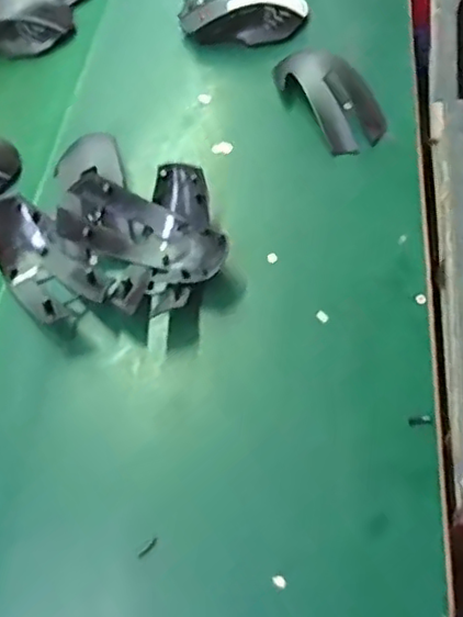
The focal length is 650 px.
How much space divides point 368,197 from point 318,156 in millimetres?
53

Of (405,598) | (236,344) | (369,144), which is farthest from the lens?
(369,144)

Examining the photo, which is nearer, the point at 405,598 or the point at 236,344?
the point at 405,598

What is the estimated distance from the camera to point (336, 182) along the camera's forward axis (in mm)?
485

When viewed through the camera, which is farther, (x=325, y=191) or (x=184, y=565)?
(x=325, y=191)

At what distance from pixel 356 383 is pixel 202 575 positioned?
0.141m

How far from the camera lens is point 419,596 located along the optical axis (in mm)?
356

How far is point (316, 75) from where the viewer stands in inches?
19.85

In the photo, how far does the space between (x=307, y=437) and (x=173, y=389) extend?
90 mm

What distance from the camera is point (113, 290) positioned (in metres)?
0.433

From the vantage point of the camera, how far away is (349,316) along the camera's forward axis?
0.431 m

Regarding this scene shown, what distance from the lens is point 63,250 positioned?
466mm

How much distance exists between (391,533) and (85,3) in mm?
559

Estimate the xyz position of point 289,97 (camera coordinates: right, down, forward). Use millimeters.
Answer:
(49, -178, 526)

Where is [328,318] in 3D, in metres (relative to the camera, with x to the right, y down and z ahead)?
(0.065, 0.006, 0.433)

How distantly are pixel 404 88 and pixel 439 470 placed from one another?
0.312m

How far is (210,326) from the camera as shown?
0.445 meters

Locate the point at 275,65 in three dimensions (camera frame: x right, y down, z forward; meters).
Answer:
(0.039, -0.211, 0.538)

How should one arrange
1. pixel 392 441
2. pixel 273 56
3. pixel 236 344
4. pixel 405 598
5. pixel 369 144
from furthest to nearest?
pixel 273 56
pixel 369 144
pixel 236 344
pixel 392 441
pixel 405 598

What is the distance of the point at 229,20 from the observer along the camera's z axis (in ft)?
1.821

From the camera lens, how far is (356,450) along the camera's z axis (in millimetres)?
399

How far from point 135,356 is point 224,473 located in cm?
9.7
